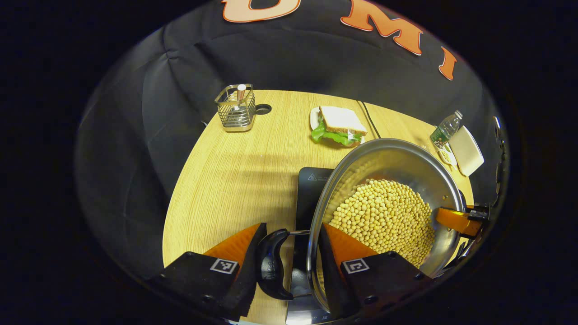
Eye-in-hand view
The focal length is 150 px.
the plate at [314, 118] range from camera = 42.5 cm
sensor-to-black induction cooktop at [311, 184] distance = 26.2 cm
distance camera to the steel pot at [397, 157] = 16.2 cm
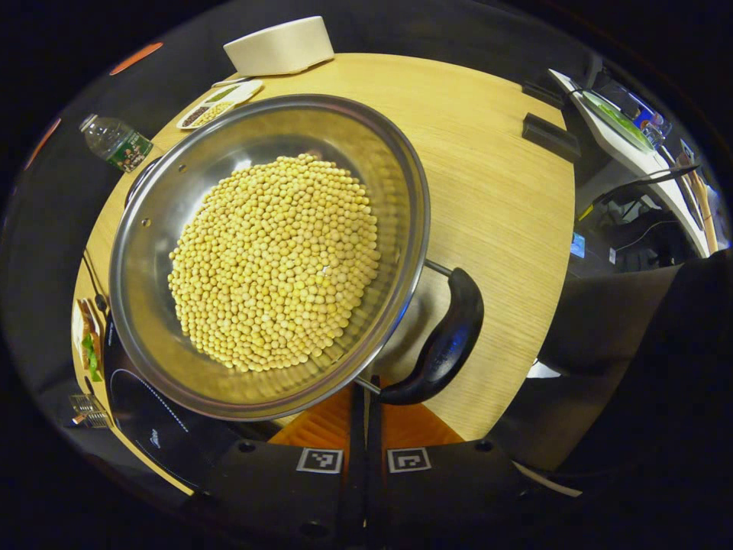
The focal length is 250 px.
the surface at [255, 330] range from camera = 14.0 cm
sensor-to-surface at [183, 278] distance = 15.3 cm
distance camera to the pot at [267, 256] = 15.1 cm
